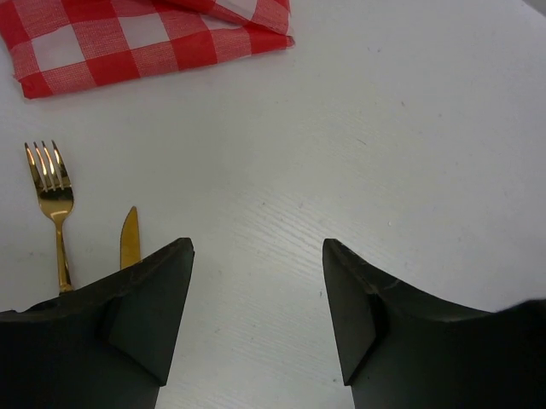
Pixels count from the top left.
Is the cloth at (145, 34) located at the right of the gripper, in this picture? No
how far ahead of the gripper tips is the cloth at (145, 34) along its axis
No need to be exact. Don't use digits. Eighteen centimetres
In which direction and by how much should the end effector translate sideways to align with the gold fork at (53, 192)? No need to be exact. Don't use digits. Left: sixteen centimetres
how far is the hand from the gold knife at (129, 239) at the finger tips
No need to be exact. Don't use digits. Fifteen centimetres
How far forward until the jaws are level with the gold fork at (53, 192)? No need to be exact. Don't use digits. Eight centimetres
